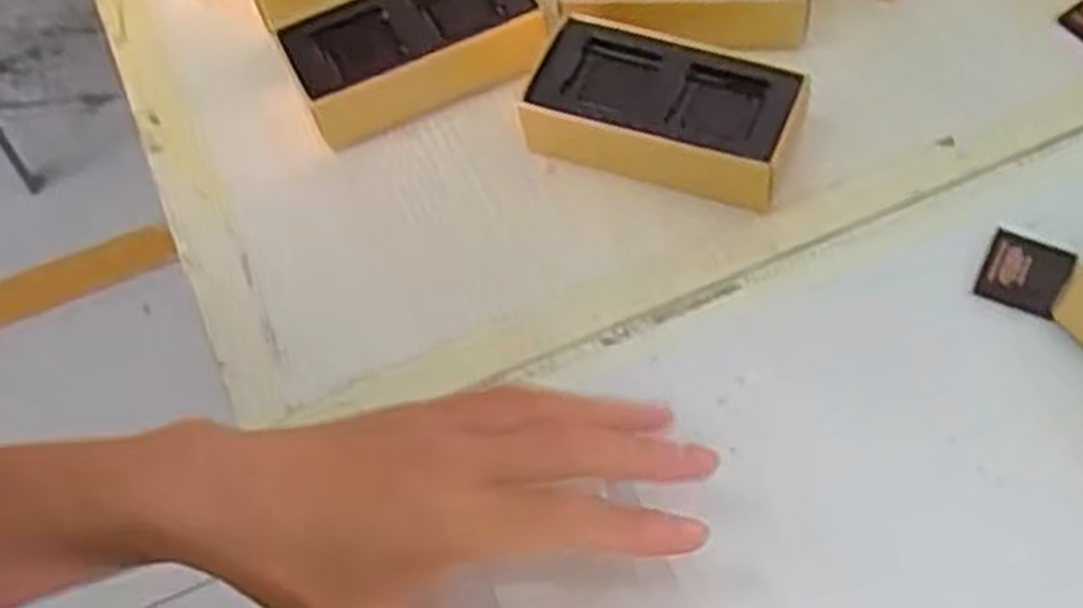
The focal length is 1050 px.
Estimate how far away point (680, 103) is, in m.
0.43
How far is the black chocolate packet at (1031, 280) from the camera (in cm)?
41.8
